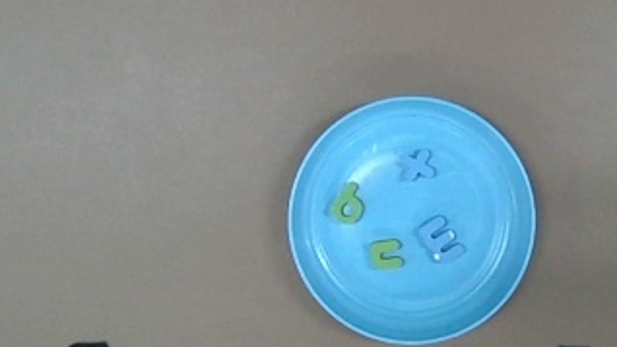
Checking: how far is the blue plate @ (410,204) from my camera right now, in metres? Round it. ~0.63 metres
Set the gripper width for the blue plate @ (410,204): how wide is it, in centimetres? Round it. ~20 centimetres
